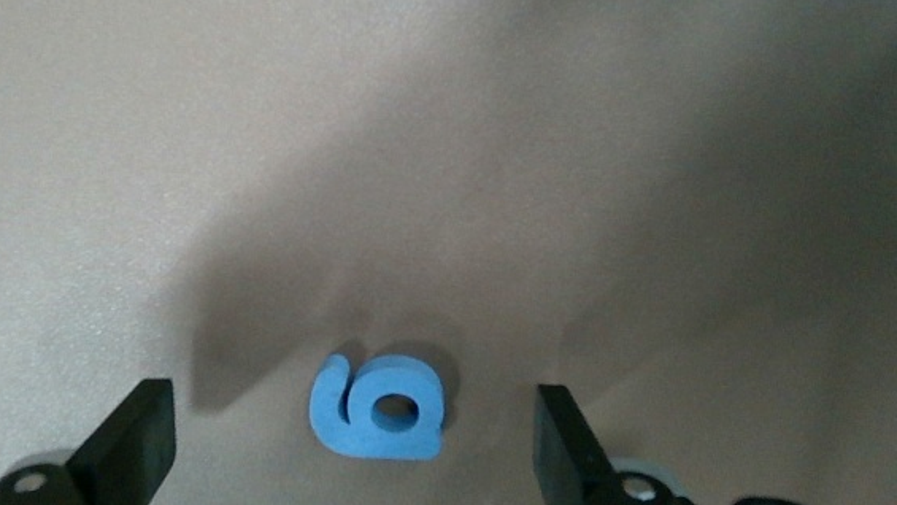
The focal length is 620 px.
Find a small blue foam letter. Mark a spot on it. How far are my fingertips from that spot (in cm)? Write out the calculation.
Where the fingertips would meet: pixel (355, 414), depth ≈ 16.4 cm
Small blue foam letter: pixel (351, 427), depth ≈ 15.0 cm
Forward = object depth - fingertip depth = 15.0 - 16.4 = -1.4 cm
Right of the fingertips ≈ 0.0 cm
Down from the fingertips ≈ -0.2 cm
Total distance = √(forward² + right² + down²) = √((-1.4)² + 0.0² + (-0.2)²) = 1.4 cm
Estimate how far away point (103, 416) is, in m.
0.158
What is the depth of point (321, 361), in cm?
15.6
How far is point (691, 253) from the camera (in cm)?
15.3
